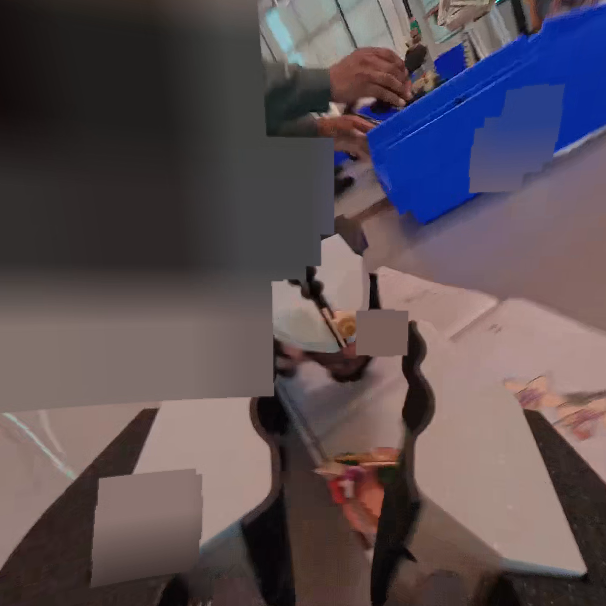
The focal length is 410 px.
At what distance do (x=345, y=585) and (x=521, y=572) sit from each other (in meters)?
0.152

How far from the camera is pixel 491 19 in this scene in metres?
0.989

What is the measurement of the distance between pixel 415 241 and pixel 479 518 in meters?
0.461

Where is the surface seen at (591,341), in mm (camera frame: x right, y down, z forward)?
(167, 22, 216)

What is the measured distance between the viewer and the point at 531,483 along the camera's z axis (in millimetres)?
66

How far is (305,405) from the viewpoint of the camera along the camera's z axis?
0.321 metres

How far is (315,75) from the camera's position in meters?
0.722

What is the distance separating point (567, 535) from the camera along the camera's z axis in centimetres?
5.6

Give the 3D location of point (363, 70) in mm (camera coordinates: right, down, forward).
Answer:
(107, -367, 715)

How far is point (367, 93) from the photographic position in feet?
2.397

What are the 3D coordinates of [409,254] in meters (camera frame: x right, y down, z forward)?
(0.128, -0.053, 0.472)

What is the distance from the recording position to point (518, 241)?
358 mm

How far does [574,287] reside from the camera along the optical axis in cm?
26.5

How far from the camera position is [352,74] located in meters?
0.721
